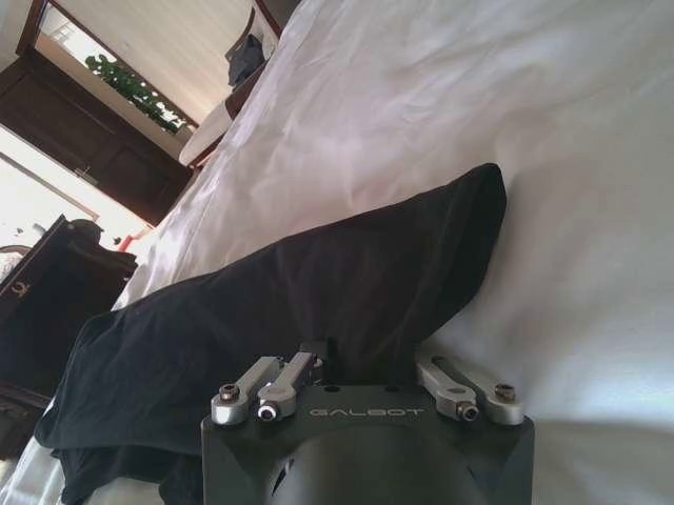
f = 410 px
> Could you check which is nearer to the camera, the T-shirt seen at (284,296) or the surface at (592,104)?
the surface at (592,104)
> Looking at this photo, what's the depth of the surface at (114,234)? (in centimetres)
504.1 centimetres
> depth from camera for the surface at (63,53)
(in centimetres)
438.5 centimetres
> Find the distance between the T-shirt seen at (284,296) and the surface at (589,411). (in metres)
0.194 metres
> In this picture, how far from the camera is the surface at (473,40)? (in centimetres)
33.0 centimetres
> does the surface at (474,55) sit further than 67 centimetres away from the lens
nope
